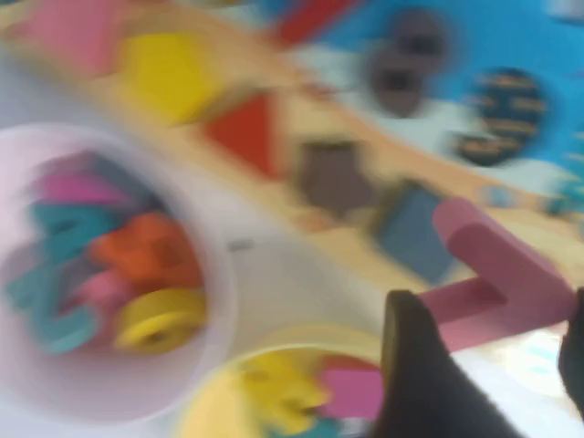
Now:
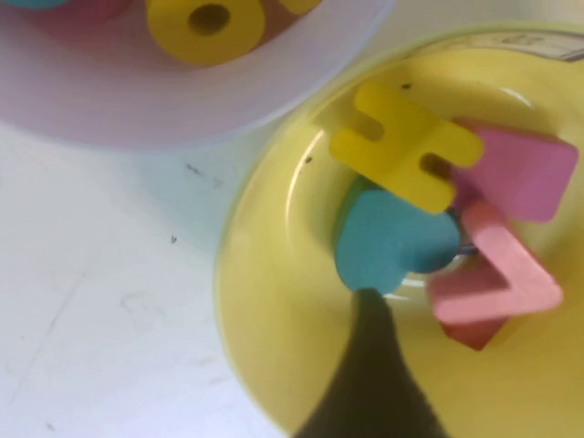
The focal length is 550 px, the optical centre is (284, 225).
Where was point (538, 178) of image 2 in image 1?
[370, 391]
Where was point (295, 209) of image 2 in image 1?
[235, 422]
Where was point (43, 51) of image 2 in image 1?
[70, 365]
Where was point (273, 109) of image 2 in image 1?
[174, 393]
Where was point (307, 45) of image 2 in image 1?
[196, 348]
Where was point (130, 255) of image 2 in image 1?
out of view
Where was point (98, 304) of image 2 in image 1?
out of view
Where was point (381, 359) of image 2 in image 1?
on the gripper
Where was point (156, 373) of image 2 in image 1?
out of view
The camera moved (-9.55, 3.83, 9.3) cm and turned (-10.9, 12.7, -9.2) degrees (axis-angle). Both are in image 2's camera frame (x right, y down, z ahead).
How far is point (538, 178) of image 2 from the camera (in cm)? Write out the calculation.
In image 1: (370, 391)
Lens distortion: small
Without the rotation = (370, 391) rotated by (10.9, -12.7, 9.2) degrees = (228, 283)
Shift in x = 228 - 538 = -310 px
Pixels from centre = 228 - 284 = -56 px
Depth = (focal length · move right - pixels from centre · move ahead) / shift = (550 · (-9.55) - (-56) · 9.3) / (-310) = (-5252.5 - (-520.8)) / (-310) = -4731.7 / (-310) = 15.3 cm
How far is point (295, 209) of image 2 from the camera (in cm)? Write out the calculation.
In image 1: (235, 422)
Lens distortion: small
Without the rotation = (235, 422) rotated by (10.9, -12.7, 9.2) degrees = (90, 297)
Shift in x = 90 - 295 = -205 px
Pixels from centre = 90 - 284 = -194 px
Depth = (focal length · move right - pixels from centre · move ahead) / shift = (550 · (-9.55) - (-194) · 9.3) / (-205) = (-5252.5 - (-1804.2)) / (-205) = -3448.3 / (-205) = 16.8 cm
